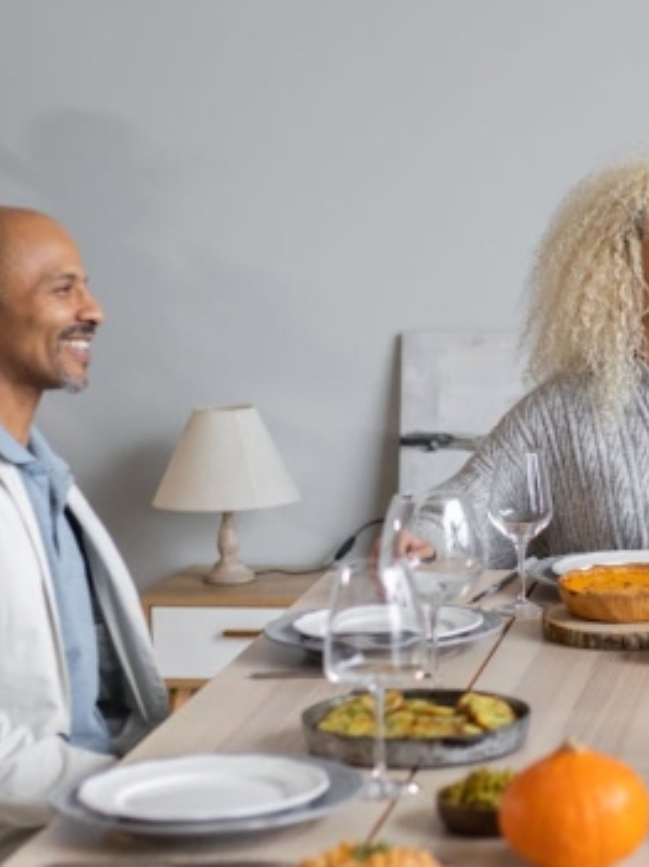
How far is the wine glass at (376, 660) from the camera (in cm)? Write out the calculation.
Endpoints: (378, 560), (378, 801)
Physical size ≈ 21.5 cm
Apparent size = 801 - 560 = 241 px
Focal length ≈ 2200 px
Depth = focal length × physical size / apparent size = 2200 × 21.5 / 241 = 196.3 cm
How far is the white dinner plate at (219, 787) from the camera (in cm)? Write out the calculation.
Endpoints: (78, 786), (329, 786)
Physical size ≈ 22.9 cm
Apparent size = 329 - 78 = 251 px
Depth = focal length × physical size / apparent size = 2200 × 22.9 / 251 = 200.7 cm
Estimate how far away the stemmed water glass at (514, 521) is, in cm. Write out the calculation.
Endpoints: (512, 473), (534, 608)
Physical size ≈ 18.4 cm
Apparent size = √((534 - 512)² + (608 - 473)²) = 137 px
Depth = focal length × physical size / apparent size = 2200 × 18.4 / 137 = 295.5 cm
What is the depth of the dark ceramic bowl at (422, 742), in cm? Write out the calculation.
Endpoints: (300, 728), (529, 728)
Physical size ≈ 21.8 cm
Apparent size = 529 - 300 = 229 px
Depth = focal length × physical size / apparent size = 2200 × 21.8 / 229 = 209.4 cm
